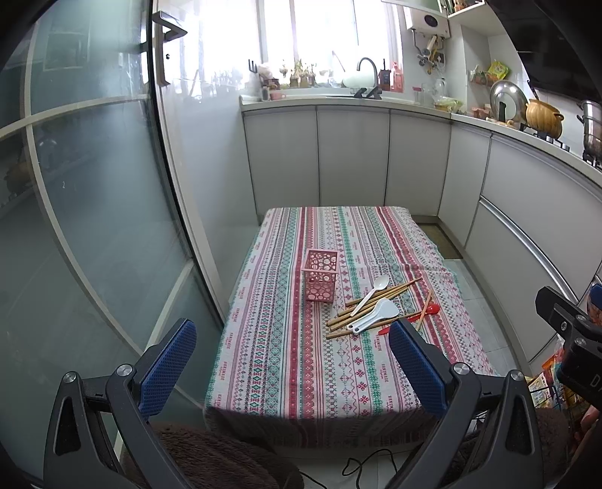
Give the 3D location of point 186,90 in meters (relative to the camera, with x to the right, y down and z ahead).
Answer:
(-0.347, -0.526, 0.543)

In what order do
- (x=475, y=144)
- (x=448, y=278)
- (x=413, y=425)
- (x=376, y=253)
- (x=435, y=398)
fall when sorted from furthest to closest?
(x=475, y=144) → (x=376, y=253) → (x=448, y=278) → (x=413, y=425) → (x=435, y=398)

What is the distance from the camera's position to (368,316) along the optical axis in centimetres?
49.1

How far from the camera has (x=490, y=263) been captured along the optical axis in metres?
0.80

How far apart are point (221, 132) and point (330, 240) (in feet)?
2.13

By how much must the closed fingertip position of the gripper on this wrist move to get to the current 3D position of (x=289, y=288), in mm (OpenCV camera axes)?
(-13, 53, 453)

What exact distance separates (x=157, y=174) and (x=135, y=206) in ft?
0.30

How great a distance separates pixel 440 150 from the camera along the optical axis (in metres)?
1.08

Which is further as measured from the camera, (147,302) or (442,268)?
(442,268)

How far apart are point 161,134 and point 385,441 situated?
0.89 metres

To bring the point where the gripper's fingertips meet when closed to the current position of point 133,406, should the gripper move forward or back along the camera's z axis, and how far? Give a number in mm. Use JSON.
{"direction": "back", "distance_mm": 82}

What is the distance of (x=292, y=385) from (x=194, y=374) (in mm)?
256

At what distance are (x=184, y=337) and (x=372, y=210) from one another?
0.92 meters

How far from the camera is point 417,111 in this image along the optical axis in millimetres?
965

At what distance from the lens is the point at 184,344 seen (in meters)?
0.10

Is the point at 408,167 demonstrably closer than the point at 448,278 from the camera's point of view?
No

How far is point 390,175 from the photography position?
1233 mm

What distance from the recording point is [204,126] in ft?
2.33

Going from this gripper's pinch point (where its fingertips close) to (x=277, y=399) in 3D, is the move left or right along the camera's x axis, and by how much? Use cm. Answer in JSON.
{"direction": "left", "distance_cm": 2.9}

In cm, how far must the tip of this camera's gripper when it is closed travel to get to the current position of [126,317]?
29.3

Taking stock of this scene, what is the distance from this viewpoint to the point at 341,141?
114.6cm

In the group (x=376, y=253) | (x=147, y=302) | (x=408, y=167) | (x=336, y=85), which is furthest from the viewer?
(x=336, y=85)

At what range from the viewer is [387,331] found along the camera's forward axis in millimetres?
455

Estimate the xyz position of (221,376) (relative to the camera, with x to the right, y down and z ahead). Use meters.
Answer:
(-0.143, 0.239, 0.393)

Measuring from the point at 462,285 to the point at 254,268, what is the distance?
101.2 cm

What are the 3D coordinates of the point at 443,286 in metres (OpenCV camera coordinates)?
(0.411, 0.090, 0.537)

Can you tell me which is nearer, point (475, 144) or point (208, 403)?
point (208, 403)
